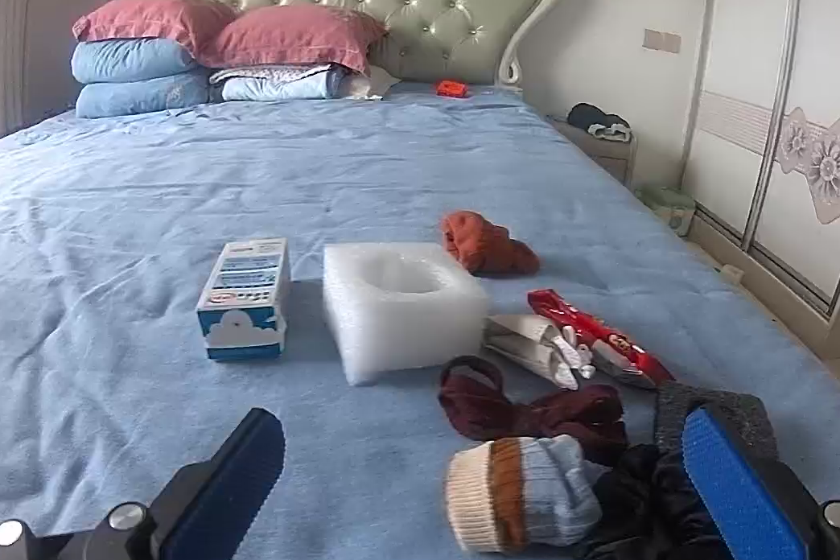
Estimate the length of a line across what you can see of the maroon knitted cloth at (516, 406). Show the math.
Physical size ≈ 9.8 cm
Edge pixels: (439, 390), (625, 431)
Size in pixels = √((625 - 439)² + (431 - 390)²) = 190 px
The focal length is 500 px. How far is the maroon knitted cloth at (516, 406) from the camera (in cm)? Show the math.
Depth = focal length × physical size / size in pixels = 500 × 9.8 / 190 = 25.8 cm
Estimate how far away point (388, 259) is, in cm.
31.4
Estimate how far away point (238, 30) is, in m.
1.399
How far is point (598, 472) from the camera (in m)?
0.199
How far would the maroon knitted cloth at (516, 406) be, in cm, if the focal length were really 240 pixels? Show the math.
Depth = focal length × physical size / size in pixels = 240 × 9.8 / 190 = 12.4 cm
